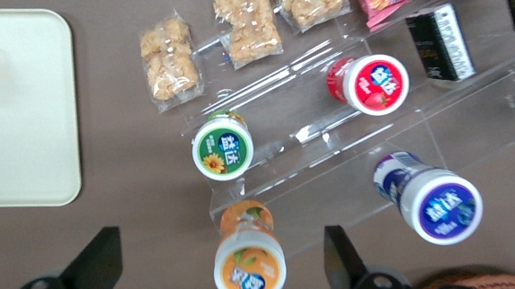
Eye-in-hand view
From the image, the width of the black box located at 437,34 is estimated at 45 millimeters.
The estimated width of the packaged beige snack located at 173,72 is 67 millimeters.
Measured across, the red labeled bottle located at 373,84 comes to 52 millimeters.
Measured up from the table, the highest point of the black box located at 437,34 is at 144 millimeters.
